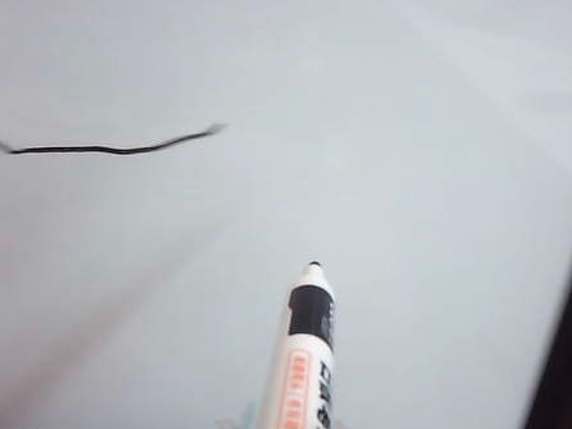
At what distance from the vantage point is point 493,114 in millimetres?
299

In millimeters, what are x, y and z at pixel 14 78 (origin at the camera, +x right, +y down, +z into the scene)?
(-133, -67, 305)

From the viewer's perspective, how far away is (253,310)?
357mm

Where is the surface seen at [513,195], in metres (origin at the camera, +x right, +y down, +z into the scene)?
(0.126, -0.010, 0.317)

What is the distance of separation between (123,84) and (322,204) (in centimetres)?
11.9

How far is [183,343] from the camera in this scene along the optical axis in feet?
1.209

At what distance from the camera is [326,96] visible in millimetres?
300

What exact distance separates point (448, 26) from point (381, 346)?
19.4 cm

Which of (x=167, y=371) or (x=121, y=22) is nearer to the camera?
(x=121, y=22)

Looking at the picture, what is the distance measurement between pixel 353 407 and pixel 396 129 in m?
0.190

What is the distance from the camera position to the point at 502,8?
27.7 cm

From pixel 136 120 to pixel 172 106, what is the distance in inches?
0.81

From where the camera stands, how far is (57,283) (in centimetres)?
35.4

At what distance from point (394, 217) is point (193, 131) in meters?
0.118

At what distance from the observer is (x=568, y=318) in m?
0.349

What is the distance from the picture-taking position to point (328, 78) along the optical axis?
296mm

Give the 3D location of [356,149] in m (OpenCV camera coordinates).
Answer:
(0.037, -0.035, 0.311)

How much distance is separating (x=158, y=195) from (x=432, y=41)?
0.165 m

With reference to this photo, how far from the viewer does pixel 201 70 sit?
298 millimetres
